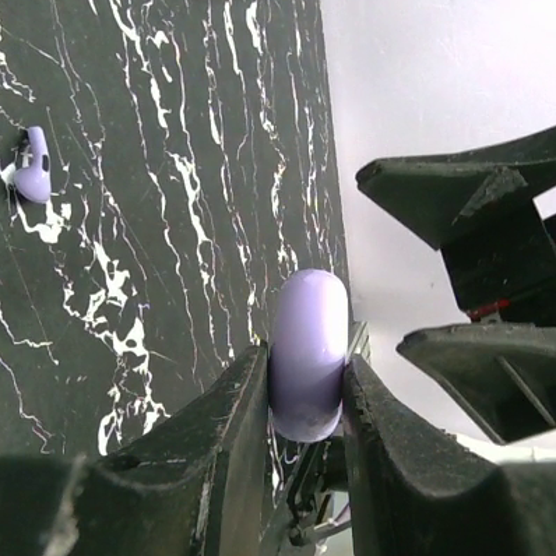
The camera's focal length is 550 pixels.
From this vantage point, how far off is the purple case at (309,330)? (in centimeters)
approximately 13.9 cm

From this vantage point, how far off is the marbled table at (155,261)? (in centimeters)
approximately 32.4 cm

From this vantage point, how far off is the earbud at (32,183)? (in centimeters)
approximately 22.1 cm

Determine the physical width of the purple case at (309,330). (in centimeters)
approximately 2.0 cm

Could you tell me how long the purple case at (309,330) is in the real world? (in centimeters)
approximately 4.7 cm

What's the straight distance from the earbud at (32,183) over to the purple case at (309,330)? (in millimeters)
approximately 150 mm

